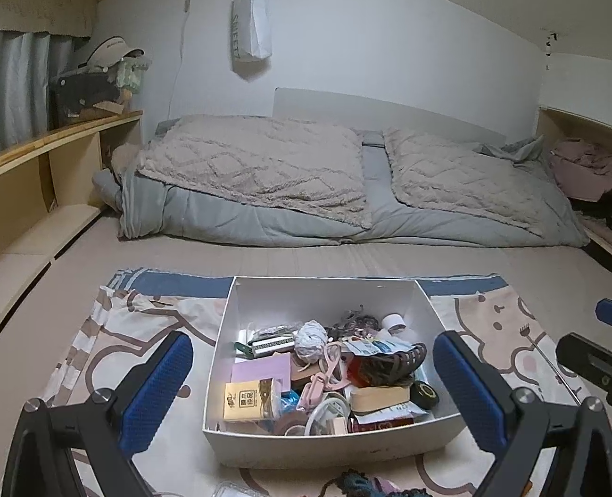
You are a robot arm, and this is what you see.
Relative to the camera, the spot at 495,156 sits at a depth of 1109 mm.
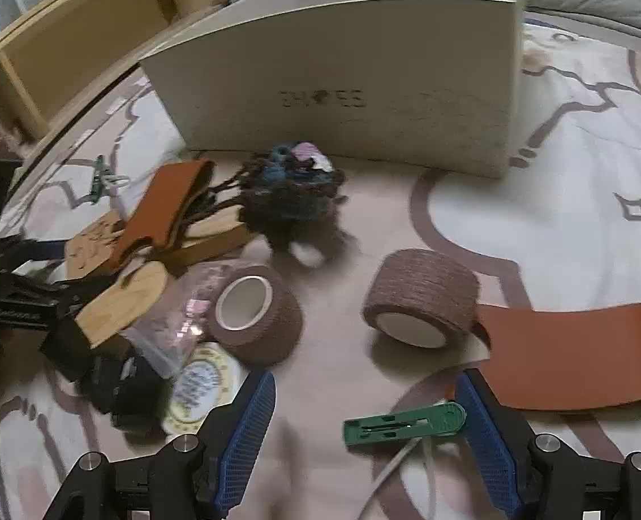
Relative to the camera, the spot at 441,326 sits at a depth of 117 mm.
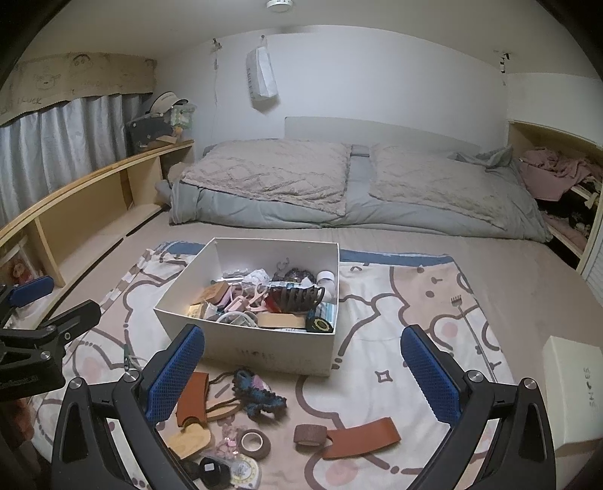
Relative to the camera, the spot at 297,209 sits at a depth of 866 mm.
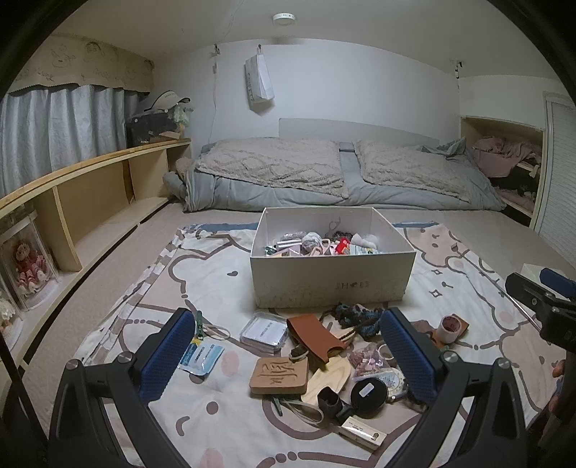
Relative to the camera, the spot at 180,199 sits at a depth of 992 mm.
